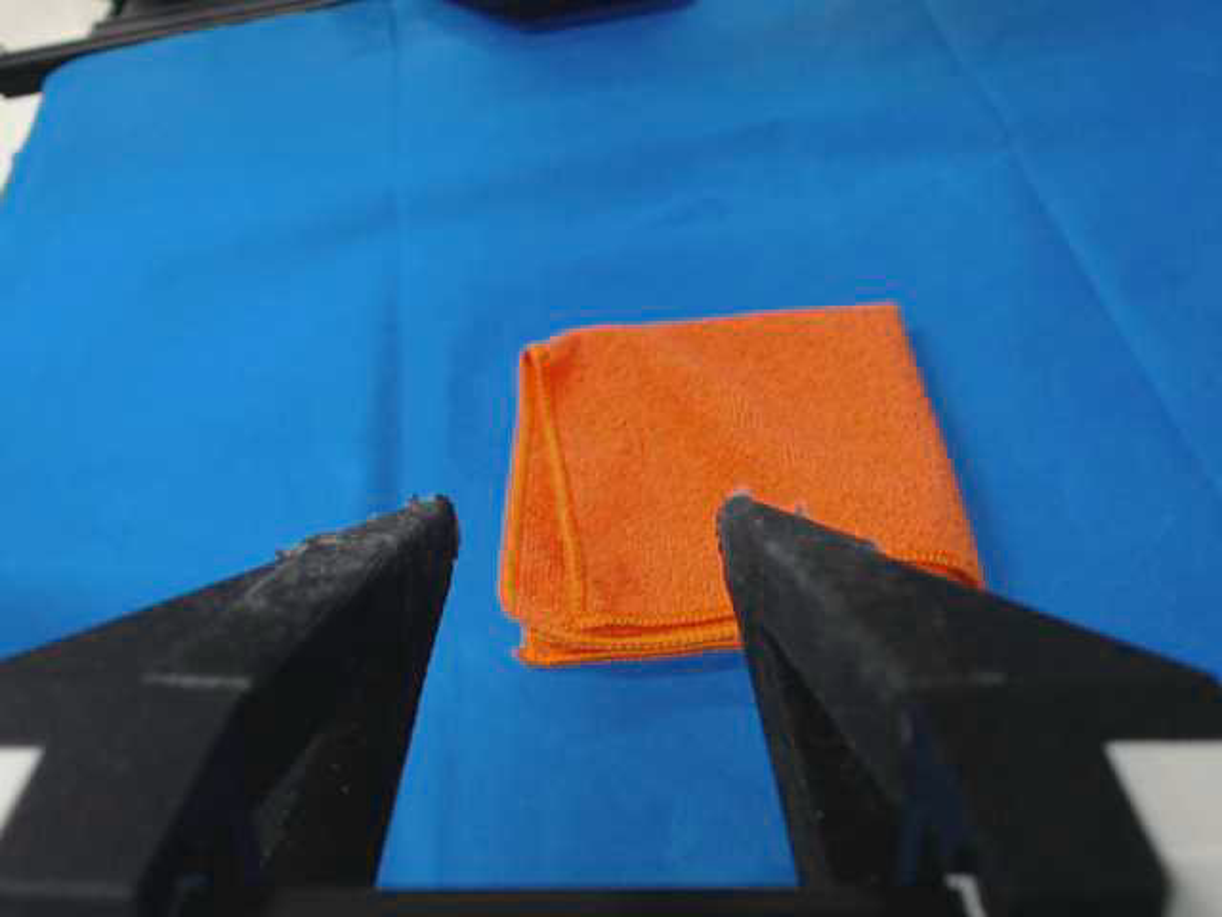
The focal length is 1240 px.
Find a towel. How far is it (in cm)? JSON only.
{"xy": [795, 409], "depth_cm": 43.3}
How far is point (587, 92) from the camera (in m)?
0.633
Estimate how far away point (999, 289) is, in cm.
48.1
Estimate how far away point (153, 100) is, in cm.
69.5
